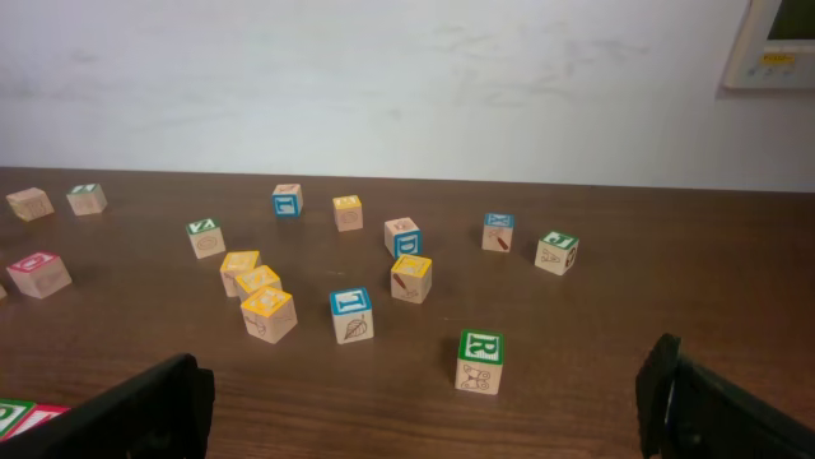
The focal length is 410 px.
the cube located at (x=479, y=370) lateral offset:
5.1 centimeters right
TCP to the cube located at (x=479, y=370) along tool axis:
14.5 centimeters
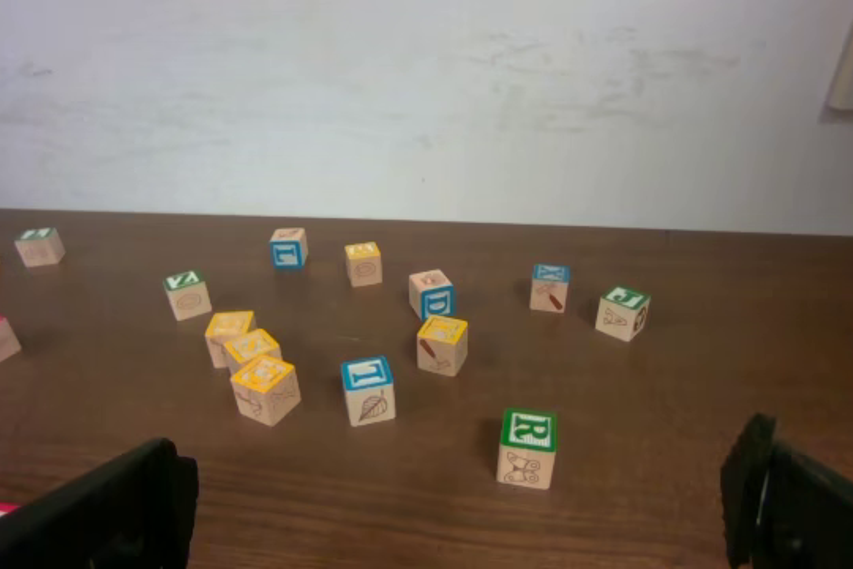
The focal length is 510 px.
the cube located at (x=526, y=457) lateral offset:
5.1 centimeters right
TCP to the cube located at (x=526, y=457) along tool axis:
14.5 centimeters
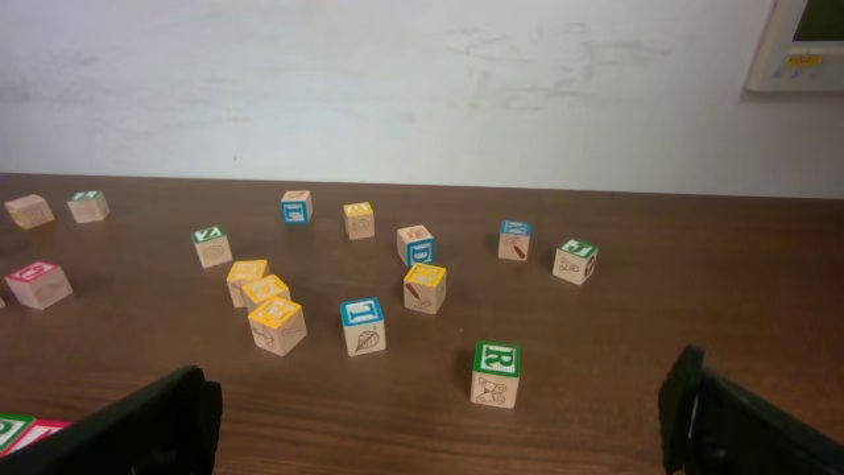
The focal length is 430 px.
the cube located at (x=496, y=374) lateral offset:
5.0 centimeters right
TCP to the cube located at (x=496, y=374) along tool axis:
14.5 centimeters
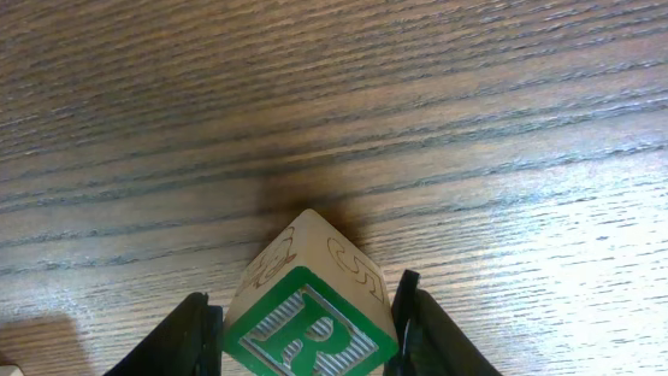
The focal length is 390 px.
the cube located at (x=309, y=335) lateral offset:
0.6 centimeters right
